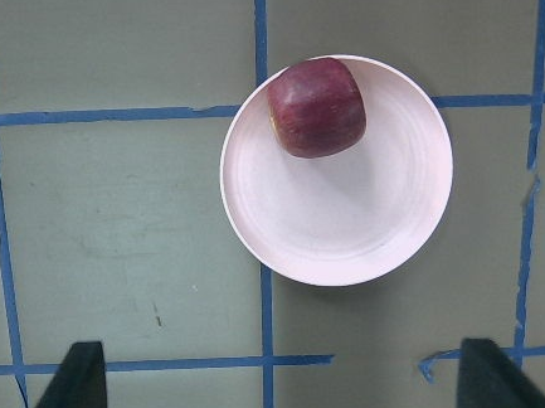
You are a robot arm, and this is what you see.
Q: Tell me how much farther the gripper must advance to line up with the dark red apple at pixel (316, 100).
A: 0.295 metres
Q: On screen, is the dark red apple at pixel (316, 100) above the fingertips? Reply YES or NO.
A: YES
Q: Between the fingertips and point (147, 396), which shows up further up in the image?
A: The fingertips
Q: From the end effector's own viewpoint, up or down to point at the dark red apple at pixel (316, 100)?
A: Up
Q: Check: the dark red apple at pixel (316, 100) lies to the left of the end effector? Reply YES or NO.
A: NO
